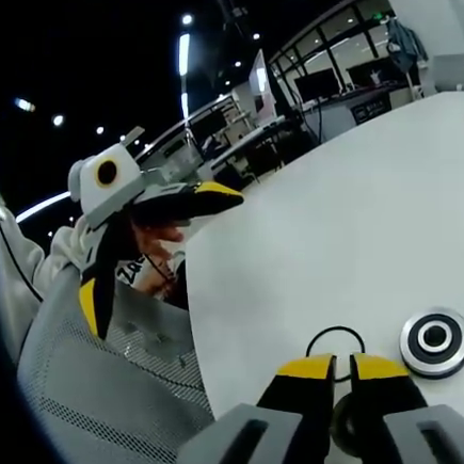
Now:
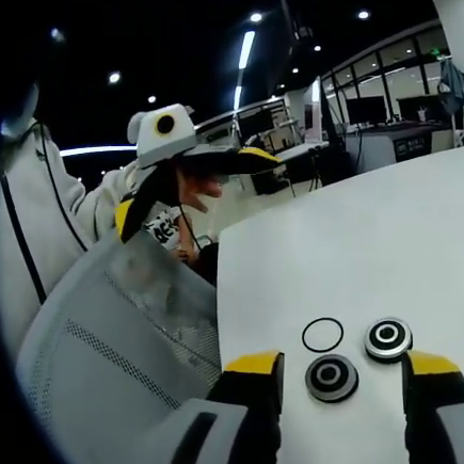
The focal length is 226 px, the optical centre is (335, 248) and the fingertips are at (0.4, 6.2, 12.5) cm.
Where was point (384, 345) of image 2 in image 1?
[434, 355]
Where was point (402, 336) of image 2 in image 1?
[458, 336]
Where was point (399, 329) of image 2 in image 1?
[451, 325]
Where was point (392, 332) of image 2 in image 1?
[442, 333]
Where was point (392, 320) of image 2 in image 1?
[435, 313]
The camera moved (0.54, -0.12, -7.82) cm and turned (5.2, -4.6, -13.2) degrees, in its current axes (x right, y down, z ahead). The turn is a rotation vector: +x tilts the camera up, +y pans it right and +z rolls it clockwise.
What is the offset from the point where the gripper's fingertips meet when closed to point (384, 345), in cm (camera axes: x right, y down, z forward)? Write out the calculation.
In image 1: (434, 355)
Lens distortion: too large to triangulate
Depth by eye ~ 17.3 cm
Right of the camera ~ 4.0 cm
Down from the camera ~ 8.0 cm
Offset = (right, down, depth) - fingertips = (4.0, 8.0, 17.3) - (0.4, 6.2, 12.5) = (3.6, 1.8, 4.8) cm
Is that point where the fingertips would close? no
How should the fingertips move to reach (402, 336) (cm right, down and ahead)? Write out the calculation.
In image 1: (458, 336)
Lens distortion: too large to triangulate
Depth by eye ~ 17.5 cm
Right of the camera ~ 5.6 cm
Down from the camera ~ 7.4 cm
Offset = (right, down, depth) - fingertips = (5.6, 7.4, 17.5) - (0.4, 6.2, 12.5) = (5.2, 1.2, 5.0) cm
Is that point where the fingertips would close? no
